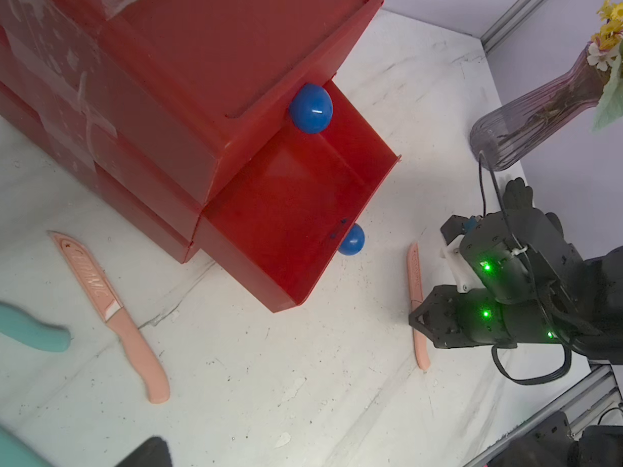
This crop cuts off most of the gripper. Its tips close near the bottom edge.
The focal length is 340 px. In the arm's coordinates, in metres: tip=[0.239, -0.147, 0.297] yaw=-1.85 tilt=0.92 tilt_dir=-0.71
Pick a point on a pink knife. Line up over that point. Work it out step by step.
Pink knife: pixel (89, 273)
Going straight down, the gripper lands at: (202, 411)
Gap right in the image: about -0.111 m
Gap up in the image: about 0.112 m
Image right, in the arm's axes = (cos(yaw), sin(yaw)) = (cos(-1.85), sin(-1.85)) = (-0.276, -0.961)
Image up, in the arm's axes = (-sin(yaw), cos(yaw)) = (0.961, -0.276)
Move = gap right * image right + gap up * image up = -0.111 * (-0.276, -0.961) + 0.112 * (0.961, -0.276) = (0.138, 0.076) m
Target = tip + move = (0.239, -0.147) + (0.138, 0.076) = (0.377, -0.071) m
Length of the move = sqrt(0.138^2 + 0.076^2) = 0.158 m
Lined up before the move (within 0.02 m)? 0.158 >= 0.02, so no
